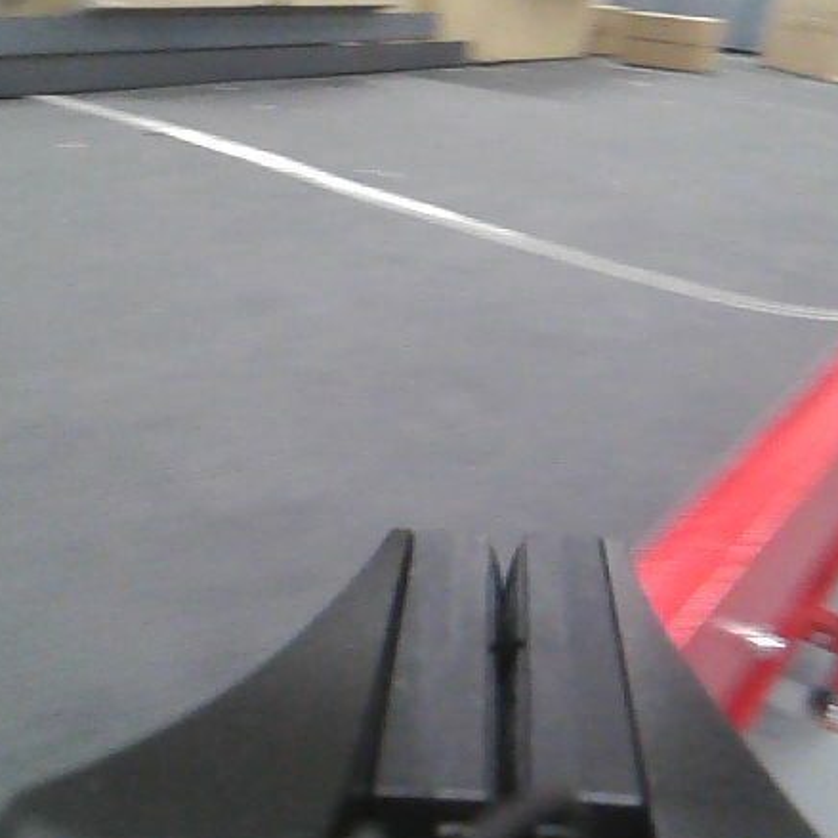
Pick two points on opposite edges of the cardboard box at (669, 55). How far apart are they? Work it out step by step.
True size ≈ 18.7 cm
Edge pixels: (621, 50), (716, 61)
Size in pixels = sqrt((716 - 621)^2 + (61 - 50)^2) = 96 px
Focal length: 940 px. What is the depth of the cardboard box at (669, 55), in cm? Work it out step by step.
Depth = focal length * true size / size in pixels = 940 * 18.7 / 96 = 183.1 cm
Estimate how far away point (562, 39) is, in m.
1.814
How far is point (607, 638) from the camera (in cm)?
10.2
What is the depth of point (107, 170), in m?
0.844
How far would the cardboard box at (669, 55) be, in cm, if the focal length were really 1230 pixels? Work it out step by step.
Depth = focal length * true size / size in pixels = 1230 * 18.7 / 96 = 239.6 cm
